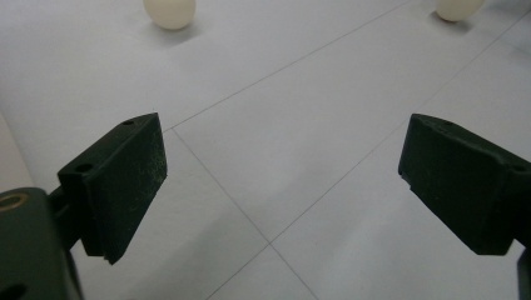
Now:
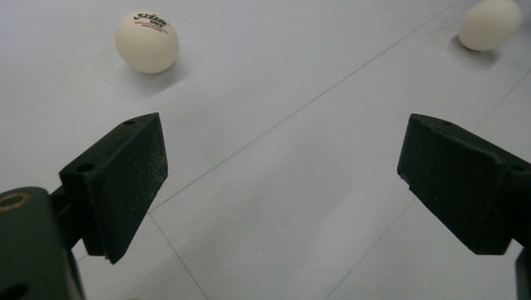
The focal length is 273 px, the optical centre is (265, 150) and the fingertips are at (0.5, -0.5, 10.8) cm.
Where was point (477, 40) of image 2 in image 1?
[451, 11]
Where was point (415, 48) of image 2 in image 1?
[398, 19]
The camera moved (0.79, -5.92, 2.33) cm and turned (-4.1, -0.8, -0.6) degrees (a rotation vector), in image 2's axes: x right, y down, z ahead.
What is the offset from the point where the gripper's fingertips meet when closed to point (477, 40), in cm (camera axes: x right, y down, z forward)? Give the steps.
Match in image 1: (451, 11)
Lens distortion: small
Corrected for the turn = (451, 11) rotated by (4.1, 0.8, 0.6) degrees = (466, -14)
Disparity in y = -14 - 40 = -54 px
Pixels from centre = -14 - 150 = -164 px
Depth = (focal length × move down - pixels from centre × move ahead) / disparity = (273 × (-5.92) - (-164) × 2.33) / (-54) = (-1616.16 - (-382.12)) / (-54) = -1234.04 / (-54) = 22.9 cm
Right of the camera ≈ 18.0 cm
Down from the camera ≈ -9.4 cm
Offset = (right, down, depth) - fingertips = (18.0, -9.4, 22.9) - (0.5, -0.5, 10.8) = (17.5, -8.9, 12.1) cm
Between the fingers? no
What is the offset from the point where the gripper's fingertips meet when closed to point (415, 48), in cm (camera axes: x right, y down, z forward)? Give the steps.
Match in image 1: (398, 19)
Lens distortion: small
Corrected for the turn = (398, 19) rotated by (4.1, 0.8, 0.6) degrees = (409, -5)
Disparity in y = -5 - 48 = -53 px
Pixels from centre = -5 - 150 = -155 px
Depth = (focal length × move down - pixels from centre × move ahead) / disparity = (273 × (-5.92) - (-155) × 2.33) / (-53) = (-1616.16 - (-361.15)) / (-53) = -1255.01 / (-53) = 23.7 cm
Right of the camera ≈ 13.1 cm
Down from the camera ≈ -9.0 cm
Offset = (right, down, depth) - fingertips = (13.1, -9.0, 23.7) - (0.5, -0.5, 10.8) = (12.6, -8.5, 12.9) cm
Between the fingers? no
